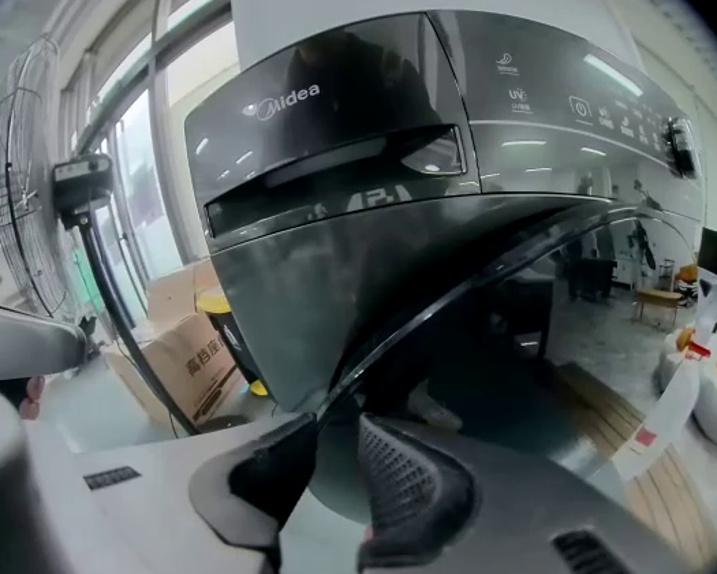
Given 3 inches, is the spot at pixel <298, 175> nearer the camera than that? True or false? -> False.
Tell me which of the spot at pixel <168, 282> and the spot at pixel <321, 334> sits nearer to the lens. Answer in a sentence. -> Comparing the spot at pixel <168, 282> and the spot at pixel <321, 334>, the smaller distance from the camera belongs to the spot at pixel <321, 334>.
From where this photo was taken, how far away is the spot at pixel <480, 212>? Answer in a sentence. -> From the viewpoint of this photo, the spot at pixel <480, 212> is 4.3 inches away.
Give me the depth of the spot at pixel <398, 226>. Answer in a sentence. -> The spot at pixel <398, 226> appears at a camera distance of 4.8 inches.
I need the actual distance from the spot at pixel <321, 334> to the spot at pixel <251, 305>, not the on-screen one. Answer in a sentence. -> The spot at pixel <321, 334> and the spot at pixel <251, 305> are 2.6 inches apart.
From the camera's point of view, which is nearer: the spot at pixel <190, 369> or the spot at pixel <251, 305>? Answer in a sentence. -> Between the spot at pixel <190, 369> and the spot at pixel <251, 305>, the one more in the foreground is the spot at pixel <251, 305>.
Distance from the spot at pixel <480, 212> to the spot at pixel <190, 369>? Answer in a sentence. -> A string stretched from the spot at pixel <190, 369> to the spot at pixel <480, 212> would measure 47.6 inches.
